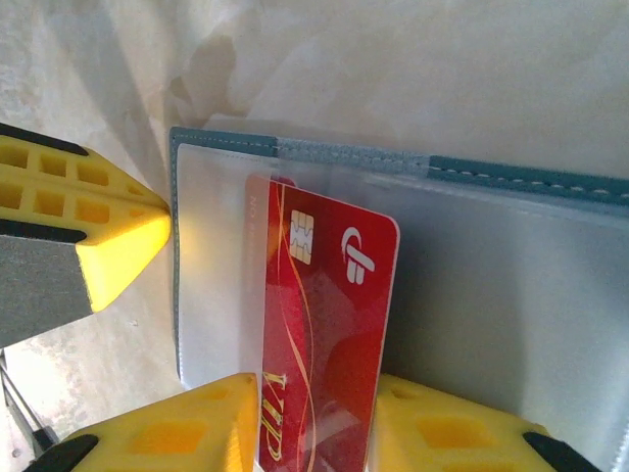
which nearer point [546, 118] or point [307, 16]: point [546, 118]
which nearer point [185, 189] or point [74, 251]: point [74, 251]
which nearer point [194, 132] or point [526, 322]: point [526, 322]
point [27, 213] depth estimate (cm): 11.3
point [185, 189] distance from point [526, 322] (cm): 12.1
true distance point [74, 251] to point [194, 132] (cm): 5.6
